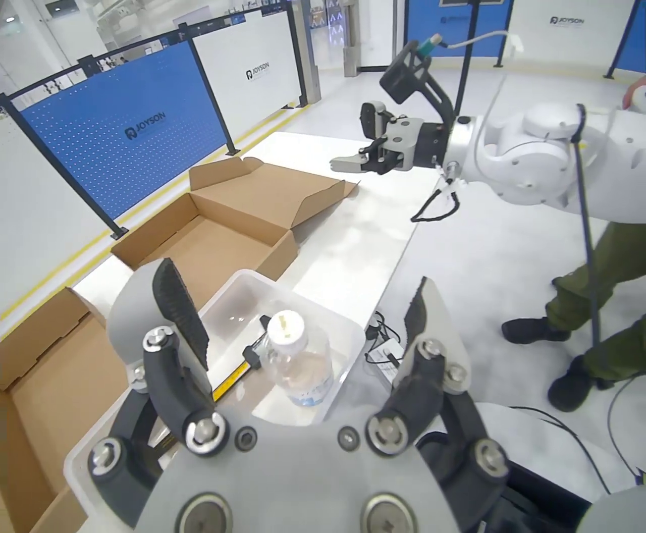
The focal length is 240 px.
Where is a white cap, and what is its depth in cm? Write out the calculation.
Position in the image: (285, 328)
Edges: (280, 311), (293, 354)
Apparent span = √((293 - 280)² + (354 - 311)²) = 45 px
True span ≈ 3.5 cm
Distance = focal length · true span / apparent span = 240 · 3.5 / 45 = 18.7 cm
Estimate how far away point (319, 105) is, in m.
3.39
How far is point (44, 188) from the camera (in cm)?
154.7
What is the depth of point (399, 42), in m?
3.55
